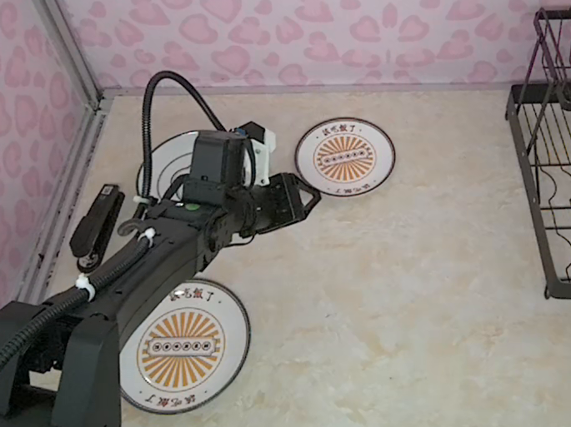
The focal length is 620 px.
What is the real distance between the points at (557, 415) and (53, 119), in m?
0.97
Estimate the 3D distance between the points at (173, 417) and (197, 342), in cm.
10.4
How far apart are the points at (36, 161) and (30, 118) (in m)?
0.08
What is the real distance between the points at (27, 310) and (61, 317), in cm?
2.5
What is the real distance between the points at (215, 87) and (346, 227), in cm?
44.1
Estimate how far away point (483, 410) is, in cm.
85.0
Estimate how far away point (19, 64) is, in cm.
103.2
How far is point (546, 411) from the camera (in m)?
0.85
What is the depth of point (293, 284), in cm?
98.9
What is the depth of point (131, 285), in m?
0.53
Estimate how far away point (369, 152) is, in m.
1.13
